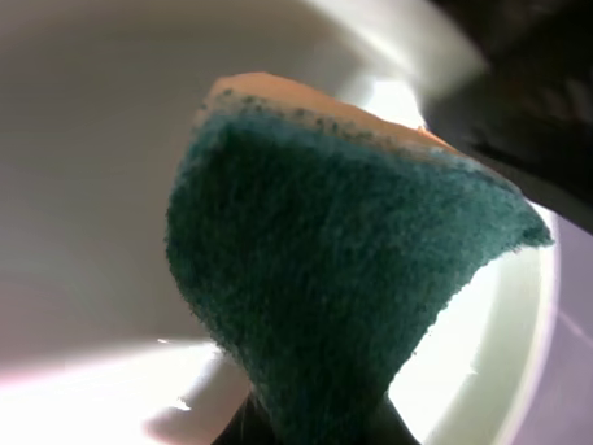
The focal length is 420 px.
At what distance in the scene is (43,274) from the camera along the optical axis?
9.1 cm

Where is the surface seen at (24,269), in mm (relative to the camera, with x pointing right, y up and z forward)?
(-56, -10, 89)

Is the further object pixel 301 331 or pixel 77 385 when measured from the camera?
pixel 77 385

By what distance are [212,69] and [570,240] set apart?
0.134 m

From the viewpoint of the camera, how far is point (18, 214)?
0.086m

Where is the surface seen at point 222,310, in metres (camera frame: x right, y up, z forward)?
(-0.012, -0.014, 0.069)

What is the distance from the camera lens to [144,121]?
91mm

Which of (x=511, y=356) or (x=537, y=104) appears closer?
(x=537, y=104)

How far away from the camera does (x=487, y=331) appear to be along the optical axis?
0.133 meters

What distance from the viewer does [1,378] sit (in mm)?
94

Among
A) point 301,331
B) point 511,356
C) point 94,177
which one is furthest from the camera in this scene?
point 511,356

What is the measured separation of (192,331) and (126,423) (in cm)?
2.9

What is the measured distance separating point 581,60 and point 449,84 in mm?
38

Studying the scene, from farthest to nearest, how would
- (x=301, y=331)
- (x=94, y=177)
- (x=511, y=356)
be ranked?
(x=511, y=356) > (x=94, y=177) > (x=301, y=331)

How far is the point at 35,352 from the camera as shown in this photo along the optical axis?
0.095m

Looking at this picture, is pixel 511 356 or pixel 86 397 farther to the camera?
pixel 511 356

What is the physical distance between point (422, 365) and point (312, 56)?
0.097m

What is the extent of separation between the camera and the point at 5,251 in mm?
87

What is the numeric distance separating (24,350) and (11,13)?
6.8 centimetres

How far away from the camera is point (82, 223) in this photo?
0.091m

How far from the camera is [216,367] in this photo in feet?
0.367

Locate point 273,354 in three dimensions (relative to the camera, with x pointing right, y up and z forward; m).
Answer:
(-0.004, -0.021, 0.067)
